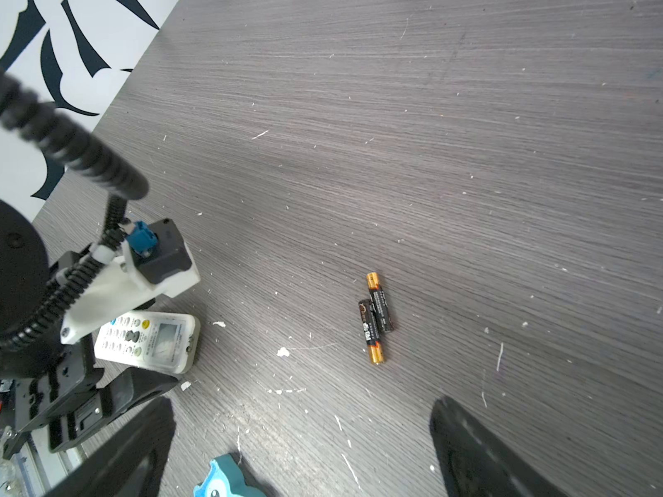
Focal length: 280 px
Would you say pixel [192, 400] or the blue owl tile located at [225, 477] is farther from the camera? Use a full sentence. Out of pixel [192, 400] and the blue owl tile located at [225, 477], the one further from the camera is pixel [192, 400].
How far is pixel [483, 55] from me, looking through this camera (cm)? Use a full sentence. The estimated depth of pixel [483, 55] from the camera is 27.1 centimeters.
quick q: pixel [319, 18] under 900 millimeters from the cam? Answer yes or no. yes
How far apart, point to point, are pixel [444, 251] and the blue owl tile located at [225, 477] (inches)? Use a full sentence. distance from pixel [444, 251] to the blue owl tile located at [225, 477] is roughly 8.7 inches
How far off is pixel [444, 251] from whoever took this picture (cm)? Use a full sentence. From the lens, pixel [444, 251] is about 21.9 centimeters away.
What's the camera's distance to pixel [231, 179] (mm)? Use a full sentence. The distance between the lens and pixel [231, 179] is 325 millimeters.
